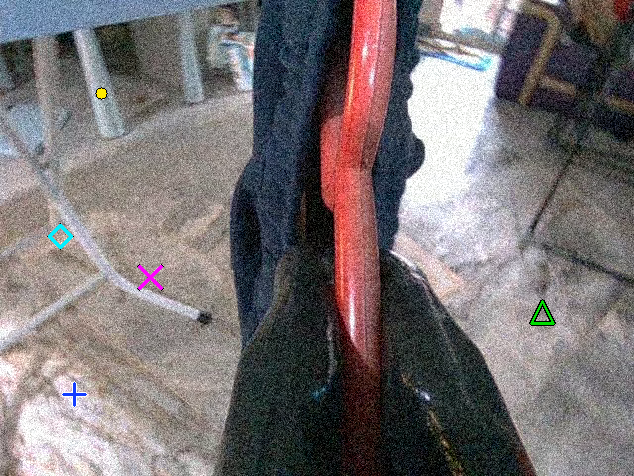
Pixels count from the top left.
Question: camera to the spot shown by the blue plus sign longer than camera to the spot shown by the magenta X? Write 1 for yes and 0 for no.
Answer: 0

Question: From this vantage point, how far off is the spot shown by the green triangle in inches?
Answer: about 41.4 in

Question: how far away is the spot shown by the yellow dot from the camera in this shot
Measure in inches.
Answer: about 53.4 in

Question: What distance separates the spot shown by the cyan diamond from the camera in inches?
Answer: about 41.8 in

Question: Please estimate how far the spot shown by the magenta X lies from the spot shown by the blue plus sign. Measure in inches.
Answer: about 11.8 in

